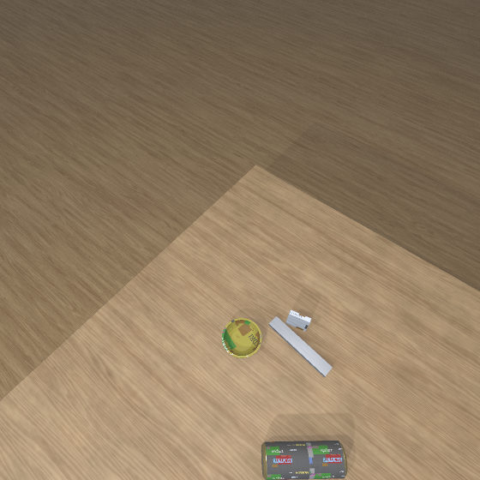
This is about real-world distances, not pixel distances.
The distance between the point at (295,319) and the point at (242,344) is 11.9 centimetres.
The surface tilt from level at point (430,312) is 0°.
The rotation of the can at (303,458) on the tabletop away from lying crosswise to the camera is 1°.
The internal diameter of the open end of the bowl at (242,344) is 7.2 centimetres.
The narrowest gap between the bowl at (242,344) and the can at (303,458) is 14.3 centimetres.
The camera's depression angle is 57°.
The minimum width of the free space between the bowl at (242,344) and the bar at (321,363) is 2.8 centimetres.
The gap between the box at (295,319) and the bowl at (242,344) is 6.0 centimetres.
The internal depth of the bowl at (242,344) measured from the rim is 1.9 centimetres.
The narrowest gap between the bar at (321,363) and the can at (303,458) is 10.7 centimetres.
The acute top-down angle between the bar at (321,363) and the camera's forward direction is 46°.
